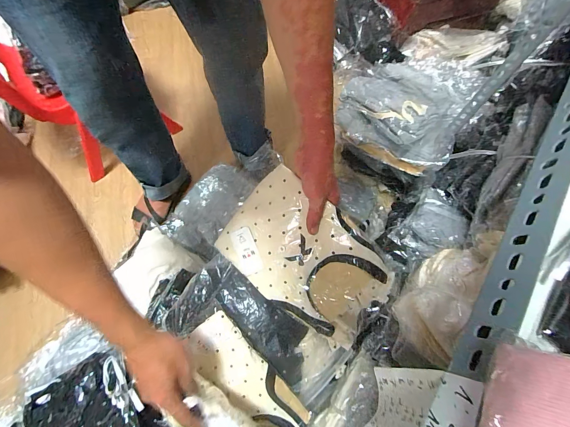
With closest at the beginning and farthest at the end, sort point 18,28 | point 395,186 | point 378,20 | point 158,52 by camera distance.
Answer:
point 18,28 < point 395,186 < point 378,20 < point 158,52

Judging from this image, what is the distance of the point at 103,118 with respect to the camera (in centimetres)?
52.7

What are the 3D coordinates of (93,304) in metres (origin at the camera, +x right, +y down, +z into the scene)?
(-0.205, 0.097, 0.314)

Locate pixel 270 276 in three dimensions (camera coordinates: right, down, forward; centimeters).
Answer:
(-2.5, 10.8, 50.1)

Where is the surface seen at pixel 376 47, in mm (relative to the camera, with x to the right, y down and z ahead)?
(321, -585, 1031)

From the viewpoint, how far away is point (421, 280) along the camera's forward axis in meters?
0.486

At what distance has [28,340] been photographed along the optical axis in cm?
82.9

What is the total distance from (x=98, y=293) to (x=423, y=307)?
411mm

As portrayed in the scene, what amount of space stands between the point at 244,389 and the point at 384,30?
46.76 inches

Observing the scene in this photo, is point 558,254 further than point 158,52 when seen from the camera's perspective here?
No

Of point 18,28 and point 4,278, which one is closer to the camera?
point 18,28

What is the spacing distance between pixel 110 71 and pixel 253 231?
0.358 m

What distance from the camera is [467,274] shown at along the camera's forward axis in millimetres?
440

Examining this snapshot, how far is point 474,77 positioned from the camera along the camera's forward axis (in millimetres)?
785

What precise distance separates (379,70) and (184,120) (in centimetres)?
68.5

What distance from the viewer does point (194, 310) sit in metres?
0.512

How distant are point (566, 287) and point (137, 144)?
700mm

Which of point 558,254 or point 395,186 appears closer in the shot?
point 558,254

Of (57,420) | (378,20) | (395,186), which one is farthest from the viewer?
(378,20)

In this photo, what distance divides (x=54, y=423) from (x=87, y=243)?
16.56 inches

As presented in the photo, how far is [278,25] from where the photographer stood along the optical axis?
1.165 feet

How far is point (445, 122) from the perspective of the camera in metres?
0.720

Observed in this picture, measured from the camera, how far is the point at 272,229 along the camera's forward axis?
0.492m
